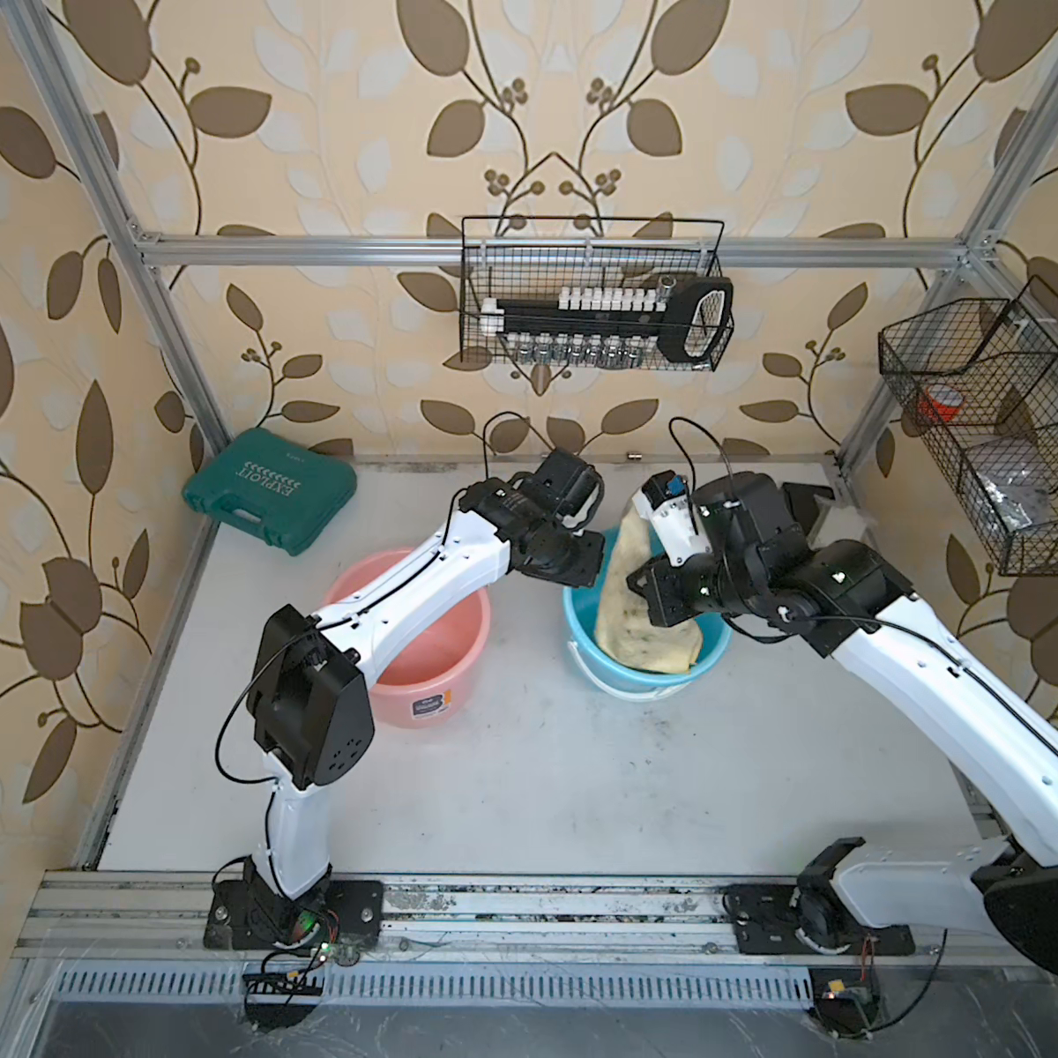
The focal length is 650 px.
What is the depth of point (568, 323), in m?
0.851
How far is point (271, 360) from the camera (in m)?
1.102
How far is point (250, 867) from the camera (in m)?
0.652
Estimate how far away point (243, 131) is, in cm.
83.3
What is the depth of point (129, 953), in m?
0.727
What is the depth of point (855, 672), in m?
0.489
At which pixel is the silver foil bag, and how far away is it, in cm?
(1012, 473), 74.6 cm
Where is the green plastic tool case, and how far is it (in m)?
(286, 490), 1.109 m
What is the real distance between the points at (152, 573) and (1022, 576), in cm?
124.8
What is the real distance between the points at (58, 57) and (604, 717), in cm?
107.0
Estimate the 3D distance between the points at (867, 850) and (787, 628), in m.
0.318
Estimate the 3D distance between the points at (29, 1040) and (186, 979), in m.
0.159
